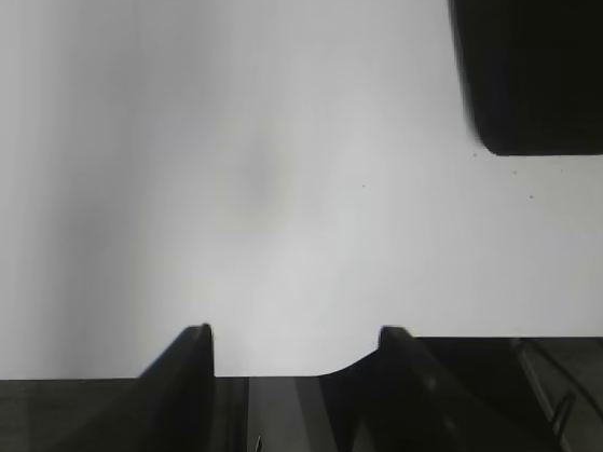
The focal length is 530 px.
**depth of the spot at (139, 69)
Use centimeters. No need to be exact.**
28 centimeters

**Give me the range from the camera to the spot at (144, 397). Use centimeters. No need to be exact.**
9 centimeters

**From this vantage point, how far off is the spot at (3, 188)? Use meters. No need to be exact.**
0.29 meters

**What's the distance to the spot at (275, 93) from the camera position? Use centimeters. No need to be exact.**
28 centimeters

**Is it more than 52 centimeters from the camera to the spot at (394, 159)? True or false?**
False

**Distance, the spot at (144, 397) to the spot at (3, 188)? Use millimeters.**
249 millimeters

